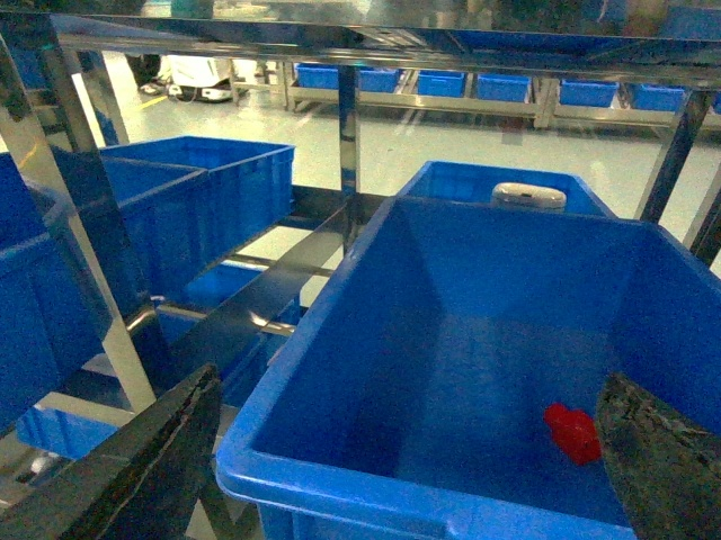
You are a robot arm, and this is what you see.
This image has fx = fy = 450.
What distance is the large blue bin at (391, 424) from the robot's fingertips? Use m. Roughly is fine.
About 0.40 meters.
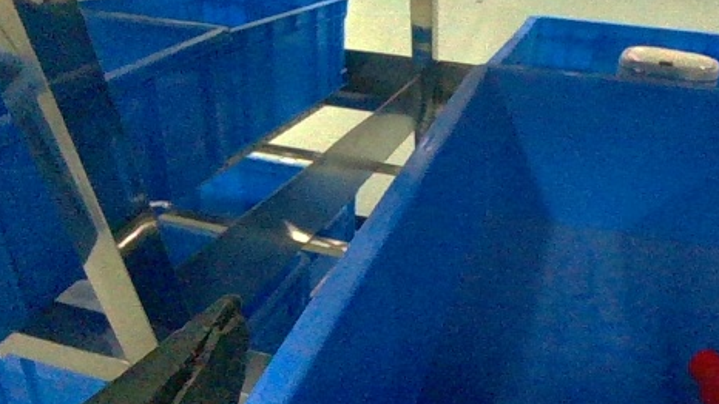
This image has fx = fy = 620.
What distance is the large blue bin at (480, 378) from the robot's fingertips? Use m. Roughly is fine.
About 0.40 meters.
